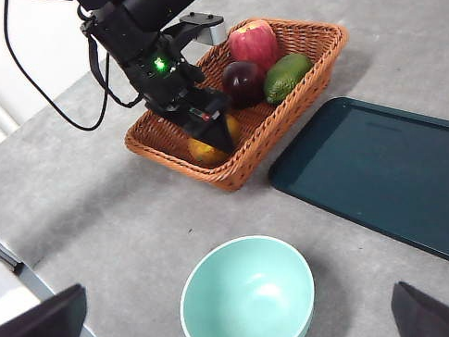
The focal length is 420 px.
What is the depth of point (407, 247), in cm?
40.2
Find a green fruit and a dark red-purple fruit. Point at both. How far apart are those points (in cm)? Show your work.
Green fruit: pixel (286, 75), depth ≈ 53.3 cm
Dark red-purple fruit: pixel (243, 79), depth ≈ 55.2 cm
Gap across the image ≈ 5.4 cm
Depth gap = 55.2 − 53.3 = 1.9 cm
Straight-line distance = √(gap across the image² + depth gap²) = √(5.4² + 1.9²) = 5.7 cm
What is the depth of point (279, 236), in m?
0.457
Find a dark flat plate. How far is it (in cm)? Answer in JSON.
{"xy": [399, 178], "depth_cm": 45.0}
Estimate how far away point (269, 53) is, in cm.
58.6
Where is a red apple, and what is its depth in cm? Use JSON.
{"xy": [253, 39], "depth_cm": 57.8}
